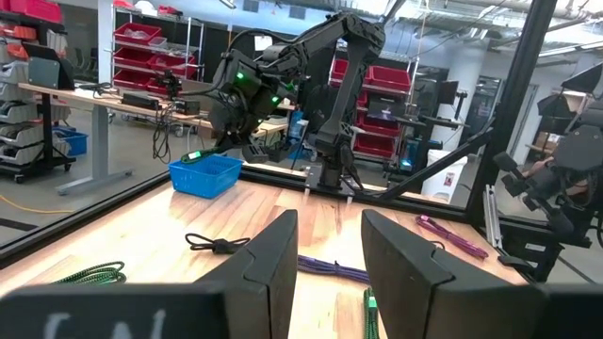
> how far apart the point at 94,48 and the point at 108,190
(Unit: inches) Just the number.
134.3
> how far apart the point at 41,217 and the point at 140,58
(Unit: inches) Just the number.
132.3
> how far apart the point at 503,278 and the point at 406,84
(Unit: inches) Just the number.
149.1
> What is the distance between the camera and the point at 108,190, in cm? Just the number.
253.5
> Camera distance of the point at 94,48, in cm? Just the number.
469.9
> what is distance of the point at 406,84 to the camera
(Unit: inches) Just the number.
155.0
